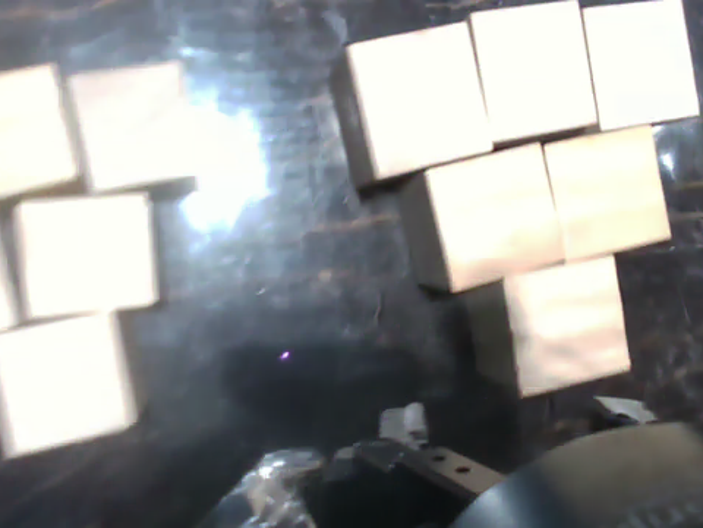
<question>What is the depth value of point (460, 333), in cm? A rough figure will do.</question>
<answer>Around 37 centimetres</answer>
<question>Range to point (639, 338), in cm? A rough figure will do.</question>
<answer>Around 39 centimetres</answer>
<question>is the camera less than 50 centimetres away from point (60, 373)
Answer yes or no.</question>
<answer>Yes</answer>
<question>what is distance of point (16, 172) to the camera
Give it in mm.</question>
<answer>Around 282 millimetres</answer>
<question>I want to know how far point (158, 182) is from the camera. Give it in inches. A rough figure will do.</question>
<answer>Around 12 inches</answer>
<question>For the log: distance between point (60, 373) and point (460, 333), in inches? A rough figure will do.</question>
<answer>Around 8 inches</answer>
